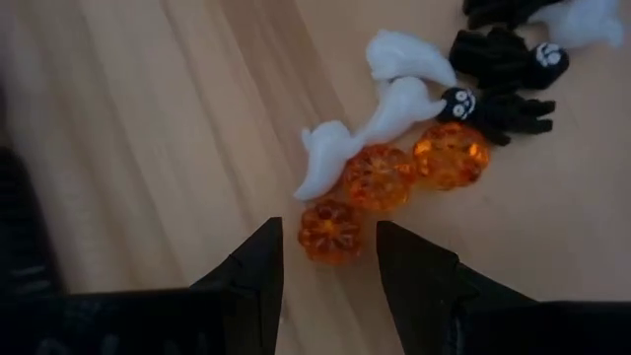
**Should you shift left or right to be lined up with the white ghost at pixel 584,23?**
right

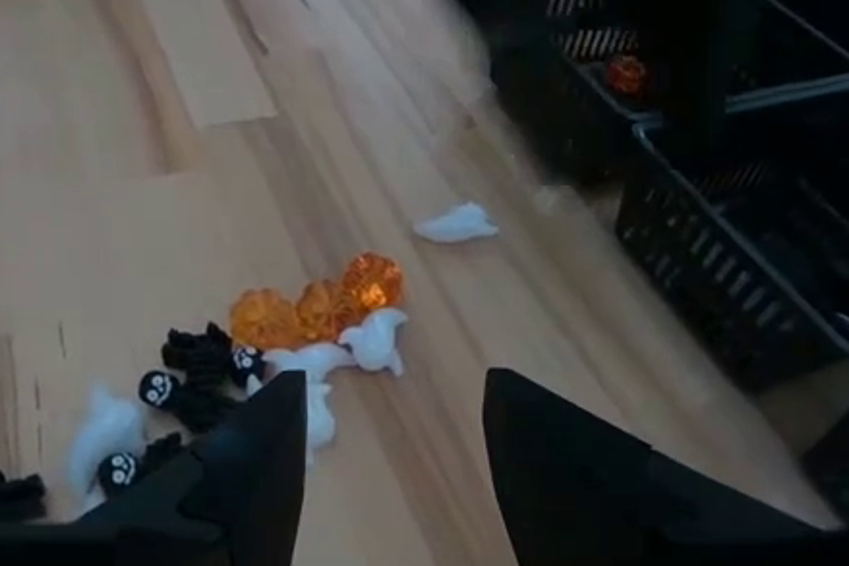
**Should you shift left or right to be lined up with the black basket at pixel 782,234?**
right

